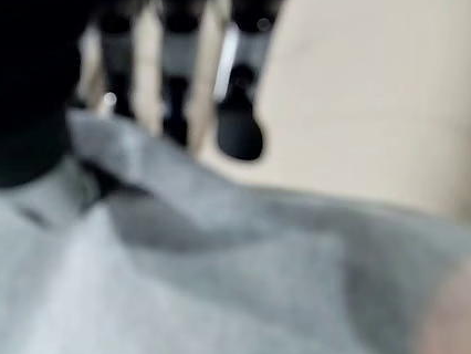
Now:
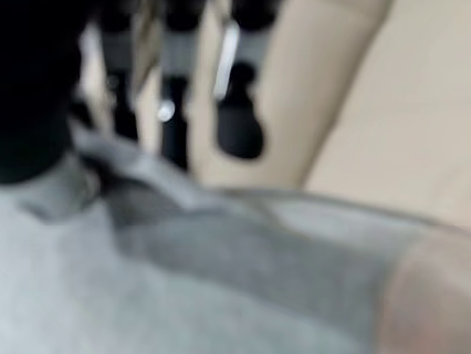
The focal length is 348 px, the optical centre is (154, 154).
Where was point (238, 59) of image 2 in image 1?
on the gripper
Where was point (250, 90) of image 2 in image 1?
on the gripper
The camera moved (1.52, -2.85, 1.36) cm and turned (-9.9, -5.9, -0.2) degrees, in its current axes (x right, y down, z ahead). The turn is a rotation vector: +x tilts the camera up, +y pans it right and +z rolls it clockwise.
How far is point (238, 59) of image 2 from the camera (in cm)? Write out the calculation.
Same point in image 1: it moves with the camera, so can't triangulate
Estimated depth ≈ 11.4 cm
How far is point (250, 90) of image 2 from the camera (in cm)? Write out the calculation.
Same point in image 1: it moves with the camera, so can't triangulate
Estimated depth ≈ 12.1 cm
